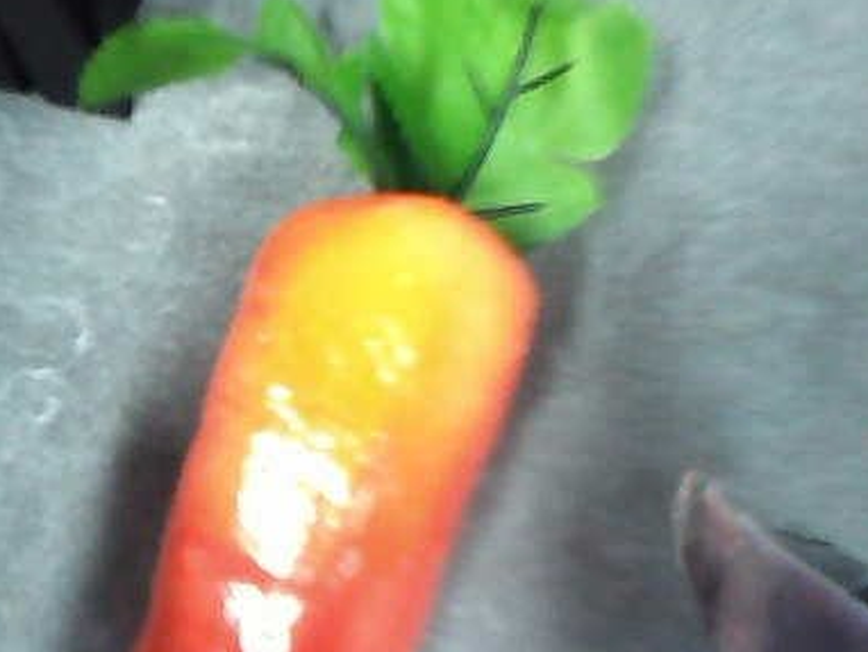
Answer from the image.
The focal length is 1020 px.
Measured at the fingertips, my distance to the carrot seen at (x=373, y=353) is 2.2cm.
